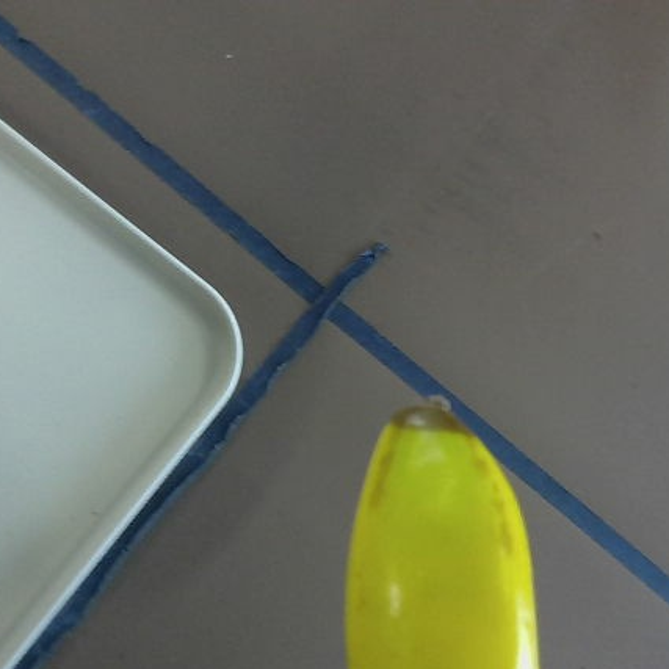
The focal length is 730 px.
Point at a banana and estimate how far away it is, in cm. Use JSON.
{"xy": [441, 610], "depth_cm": 14.1}
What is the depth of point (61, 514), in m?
0.281
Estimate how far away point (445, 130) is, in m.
0.325
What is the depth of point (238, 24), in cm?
31.6
